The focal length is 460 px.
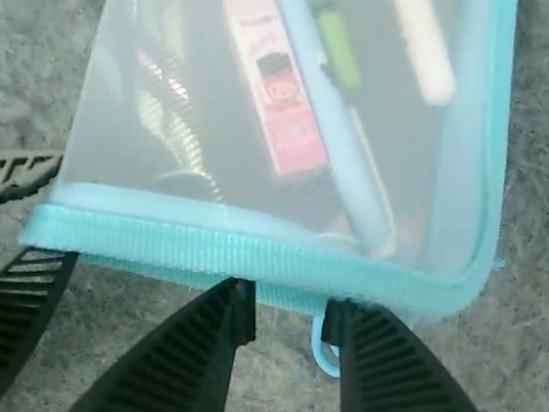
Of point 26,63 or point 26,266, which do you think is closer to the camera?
point 26,266

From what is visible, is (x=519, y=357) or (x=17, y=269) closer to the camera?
(x=17, y=269)

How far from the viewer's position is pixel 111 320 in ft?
0.811

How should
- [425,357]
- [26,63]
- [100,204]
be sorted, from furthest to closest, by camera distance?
1. [26,63]
2. [100,204]
3. [425,357]

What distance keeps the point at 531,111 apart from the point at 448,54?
0.052 metres

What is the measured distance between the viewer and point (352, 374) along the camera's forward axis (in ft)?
0.302

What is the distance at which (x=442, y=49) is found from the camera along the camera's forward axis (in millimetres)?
169

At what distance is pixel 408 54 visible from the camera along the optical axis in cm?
17.0

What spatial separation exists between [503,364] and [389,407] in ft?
0.609

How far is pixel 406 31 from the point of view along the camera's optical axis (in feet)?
0.560

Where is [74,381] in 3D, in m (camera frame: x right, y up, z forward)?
(-0.109, -0.096, 0.255)

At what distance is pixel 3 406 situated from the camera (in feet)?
0.857

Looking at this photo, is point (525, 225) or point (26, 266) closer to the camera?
point (26, 266)

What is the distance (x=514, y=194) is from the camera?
0.708 feet

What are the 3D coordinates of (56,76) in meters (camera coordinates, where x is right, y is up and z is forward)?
(-0.091, 0.054, 0.199)

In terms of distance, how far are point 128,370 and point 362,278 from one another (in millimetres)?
59

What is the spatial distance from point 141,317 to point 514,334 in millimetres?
194

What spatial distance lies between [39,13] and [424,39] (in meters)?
0.153

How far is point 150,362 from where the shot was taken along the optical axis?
0.090m

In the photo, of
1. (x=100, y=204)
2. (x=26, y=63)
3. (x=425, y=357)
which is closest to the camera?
(x=425, y=357)

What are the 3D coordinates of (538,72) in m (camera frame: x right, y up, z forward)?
(0.110, 0.056, 0.188)

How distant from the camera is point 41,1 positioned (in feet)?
0.629

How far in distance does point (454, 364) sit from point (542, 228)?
0.082 m
